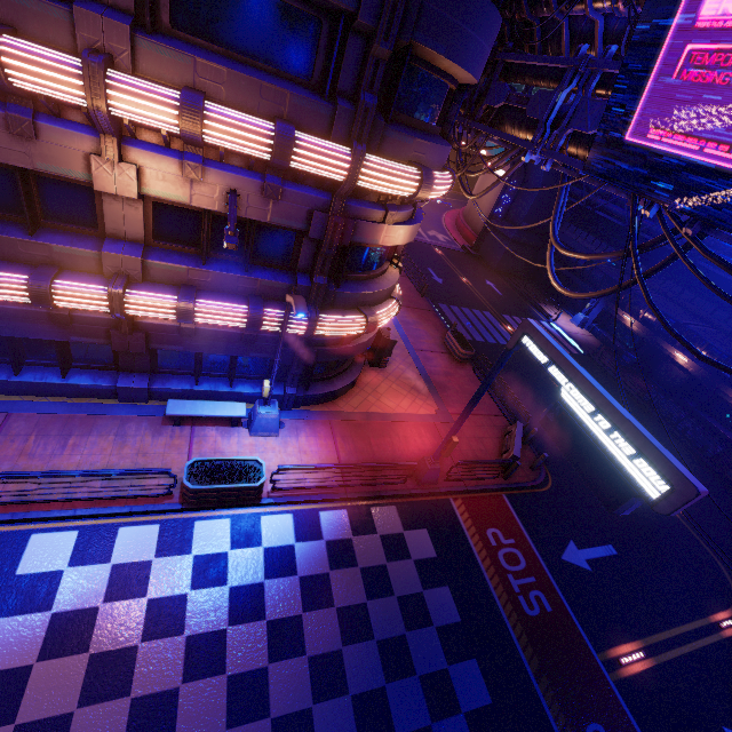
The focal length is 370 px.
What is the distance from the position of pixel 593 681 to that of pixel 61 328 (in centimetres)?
1821

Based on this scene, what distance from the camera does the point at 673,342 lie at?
91.9ft

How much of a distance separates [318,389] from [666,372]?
28.2m

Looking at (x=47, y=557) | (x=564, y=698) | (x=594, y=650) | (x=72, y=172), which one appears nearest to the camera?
(x=72, y=172)

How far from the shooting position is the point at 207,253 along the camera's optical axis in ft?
34.5

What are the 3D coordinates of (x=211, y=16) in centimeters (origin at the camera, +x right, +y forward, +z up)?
(-323, 763, 728)

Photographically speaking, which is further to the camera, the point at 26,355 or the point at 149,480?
the point at 26,355

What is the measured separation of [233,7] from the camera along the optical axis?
7625 mm

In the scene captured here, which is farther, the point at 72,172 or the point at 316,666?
the point at 316,666

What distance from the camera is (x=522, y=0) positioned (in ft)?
39.3

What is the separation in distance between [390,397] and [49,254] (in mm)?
12805

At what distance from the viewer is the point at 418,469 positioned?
13.8 metres

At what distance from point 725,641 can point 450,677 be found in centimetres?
1120

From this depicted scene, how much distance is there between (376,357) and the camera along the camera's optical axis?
59.7 feet

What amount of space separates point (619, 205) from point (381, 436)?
31.3m

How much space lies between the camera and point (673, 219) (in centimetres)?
807

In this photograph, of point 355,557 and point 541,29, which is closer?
point 355,557

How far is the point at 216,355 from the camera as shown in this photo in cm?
1313

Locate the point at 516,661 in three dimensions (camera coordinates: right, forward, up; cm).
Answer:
(421, 1024, -827)

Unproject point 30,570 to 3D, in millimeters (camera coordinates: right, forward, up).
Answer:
(-7767, 8469, -4724)

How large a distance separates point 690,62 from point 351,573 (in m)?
14.1

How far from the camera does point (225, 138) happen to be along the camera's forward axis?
25.6 feet

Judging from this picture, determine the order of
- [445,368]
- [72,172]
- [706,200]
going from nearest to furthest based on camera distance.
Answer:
[706,200] < [72,172] < [445,368]
